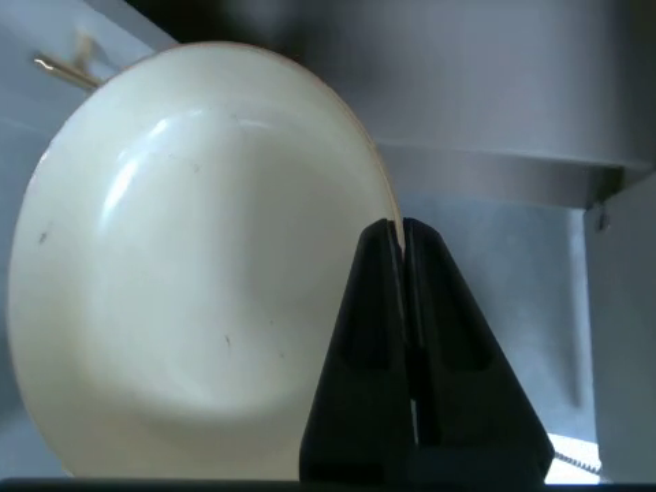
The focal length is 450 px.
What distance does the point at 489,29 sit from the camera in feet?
1.562

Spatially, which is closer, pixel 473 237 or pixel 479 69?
pixel 479 69

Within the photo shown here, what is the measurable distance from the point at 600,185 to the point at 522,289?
0.830 ft

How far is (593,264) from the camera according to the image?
638 mm

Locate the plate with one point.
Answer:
(204, 246)

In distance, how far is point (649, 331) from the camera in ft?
1.395

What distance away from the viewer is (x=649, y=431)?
434 millimetres

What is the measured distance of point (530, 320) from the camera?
829 millimetres

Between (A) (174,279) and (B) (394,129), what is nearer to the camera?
(A) (174,279)

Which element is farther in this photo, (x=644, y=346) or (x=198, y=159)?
(x=644, y=346)

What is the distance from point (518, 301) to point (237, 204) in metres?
0.779

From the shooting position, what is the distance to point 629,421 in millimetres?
498

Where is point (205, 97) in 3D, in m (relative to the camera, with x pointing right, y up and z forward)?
(-0.046, 0.056, 0.174)

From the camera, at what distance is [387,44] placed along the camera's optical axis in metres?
0.513

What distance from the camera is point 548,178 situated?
2.274 feet

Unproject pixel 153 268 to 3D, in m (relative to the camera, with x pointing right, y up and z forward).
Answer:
(-0.071, -0.009, 0.190)

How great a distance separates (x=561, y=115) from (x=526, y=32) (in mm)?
101

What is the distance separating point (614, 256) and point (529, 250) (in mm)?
292
